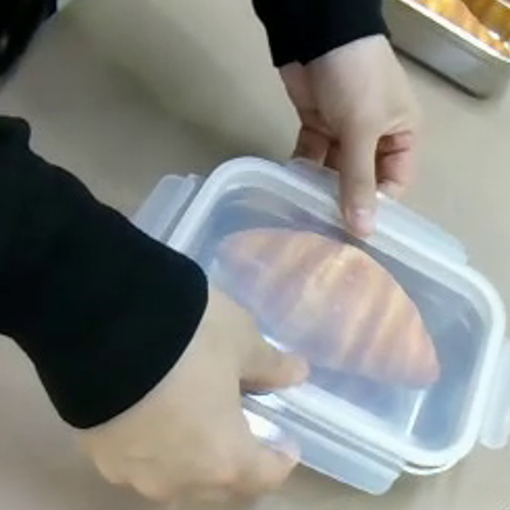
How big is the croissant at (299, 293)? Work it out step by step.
Physical size ≈ 12.8 cm
Edge pixels: (215, 267), (427, 334)
Size in the image = √((427 - 215)² + (334 - 267)²) = 222 px
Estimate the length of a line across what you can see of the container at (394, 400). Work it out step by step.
Physical size ≈ 20.1 cm
Edge pixels: (262, 161), (437, 471)
Size in the image = √((437 - 262)² + (471 - 161)²) = 356 px
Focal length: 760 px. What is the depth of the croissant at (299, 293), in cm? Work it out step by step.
Depth = focal length · physical size / size in the image = 760 · 12.8 / 222 = 43.8 cm
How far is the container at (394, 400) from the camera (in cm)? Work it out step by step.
Depth = focal length · physical size / size in the image = 760 · 20.1 / 356 = 42.9 cm
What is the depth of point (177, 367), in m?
0.302
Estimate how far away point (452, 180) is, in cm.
57.6
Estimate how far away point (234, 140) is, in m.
0.525
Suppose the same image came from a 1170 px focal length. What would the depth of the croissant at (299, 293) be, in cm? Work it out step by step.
Depth = focal length · physical size / size in the image = 1170 · 12.8 / 222 = 67.5 cm
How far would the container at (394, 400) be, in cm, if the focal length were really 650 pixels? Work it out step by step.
Depth = focal length · physical size / size in the image = 650 · 20.1 / 356 = 36.7 cm
